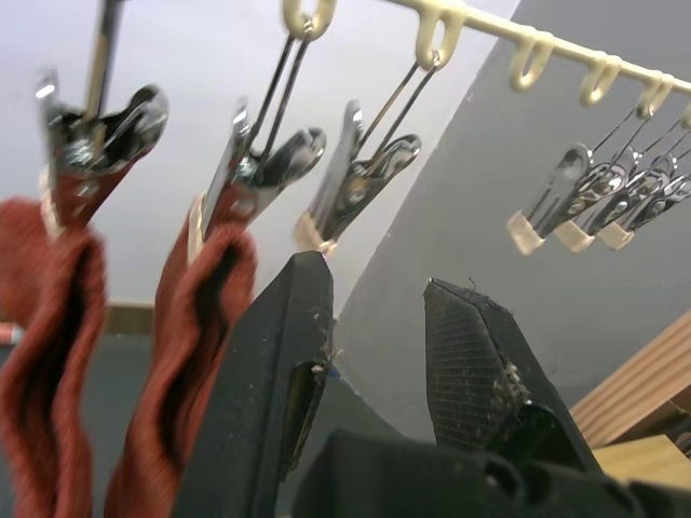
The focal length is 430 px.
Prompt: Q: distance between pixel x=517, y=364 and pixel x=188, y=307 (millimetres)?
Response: 92

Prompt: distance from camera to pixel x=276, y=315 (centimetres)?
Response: 7.5

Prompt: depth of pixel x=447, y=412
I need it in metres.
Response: 0.080

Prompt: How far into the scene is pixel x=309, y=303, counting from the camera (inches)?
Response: 3.1

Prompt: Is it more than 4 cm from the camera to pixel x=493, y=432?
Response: yep

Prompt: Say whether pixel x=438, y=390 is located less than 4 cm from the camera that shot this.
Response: nope

